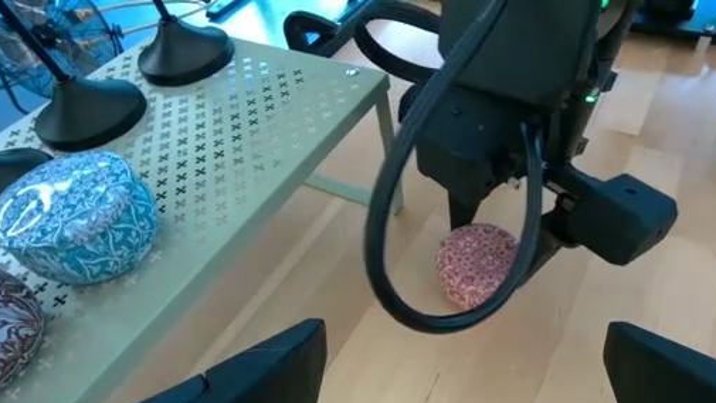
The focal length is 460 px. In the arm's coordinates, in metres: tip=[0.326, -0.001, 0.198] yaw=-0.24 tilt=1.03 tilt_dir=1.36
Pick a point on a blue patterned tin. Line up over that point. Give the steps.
Blue patterned tin: at (71, 217)
Where the gripper would land: below the image
Error right in the image ~ -0.163 m
Error up in the image ~ 0.083 m
Image right, in the arm's axes = (cos(yaw), sin(yaw)) = (cos(-0.24), sin(-0.24)) = (0.971, -0.238)
Image up, in the arm's axes = (-sin(yaw), cos(yaw)) = (0.238, 0.971)
Move = error right * image right + error up * image up = -0.163 * (0.971, -0.238) + 0.083 * (0.238, 0.971) = (-0.139, 0.119) m
New position = tip + move = (0.326, -0.001) + (-0.139, 0.119) = (0.187, 0.118) m
Length of the move = sqrt((-0.139)**2 + 0.119**2) = 0.183 m
Lined up before moving (within 0.02 m)? 0.183 >= 0.02, so no
